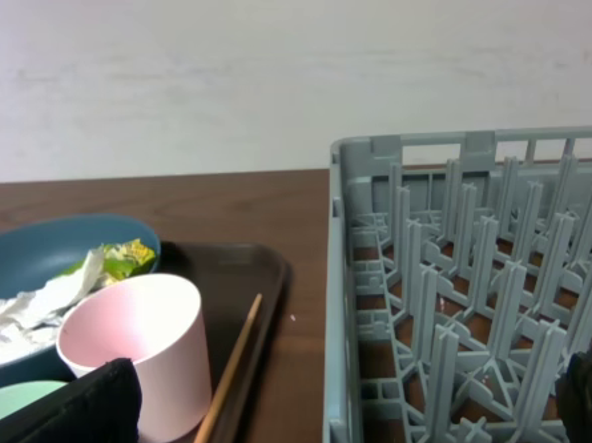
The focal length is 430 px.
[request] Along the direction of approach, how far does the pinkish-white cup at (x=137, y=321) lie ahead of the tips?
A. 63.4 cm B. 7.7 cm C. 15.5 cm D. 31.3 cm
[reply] C
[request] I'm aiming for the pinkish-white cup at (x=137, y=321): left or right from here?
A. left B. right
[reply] A
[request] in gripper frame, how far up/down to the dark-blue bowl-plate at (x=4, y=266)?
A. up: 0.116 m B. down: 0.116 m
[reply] B
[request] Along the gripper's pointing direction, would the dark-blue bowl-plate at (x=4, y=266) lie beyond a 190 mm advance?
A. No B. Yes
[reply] B
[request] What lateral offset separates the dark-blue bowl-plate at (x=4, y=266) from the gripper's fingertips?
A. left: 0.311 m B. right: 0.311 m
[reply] A
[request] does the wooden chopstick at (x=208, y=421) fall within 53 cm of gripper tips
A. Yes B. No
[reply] A
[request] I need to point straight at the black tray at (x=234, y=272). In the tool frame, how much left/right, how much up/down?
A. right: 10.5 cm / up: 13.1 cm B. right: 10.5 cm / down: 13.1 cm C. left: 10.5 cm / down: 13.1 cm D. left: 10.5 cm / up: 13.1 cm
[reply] C
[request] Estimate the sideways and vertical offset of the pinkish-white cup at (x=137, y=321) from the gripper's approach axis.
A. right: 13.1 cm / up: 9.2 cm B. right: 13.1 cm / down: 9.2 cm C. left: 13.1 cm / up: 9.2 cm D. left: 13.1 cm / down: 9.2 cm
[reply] D
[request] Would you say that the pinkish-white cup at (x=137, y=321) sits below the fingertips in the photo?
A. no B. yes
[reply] A
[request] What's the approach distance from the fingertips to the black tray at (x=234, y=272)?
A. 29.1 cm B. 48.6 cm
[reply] A
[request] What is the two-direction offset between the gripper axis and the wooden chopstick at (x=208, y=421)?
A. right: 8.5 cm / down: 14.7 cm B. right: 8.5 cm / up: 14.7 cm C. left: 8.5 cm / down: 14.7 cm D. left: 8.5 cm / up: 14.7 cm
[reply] C
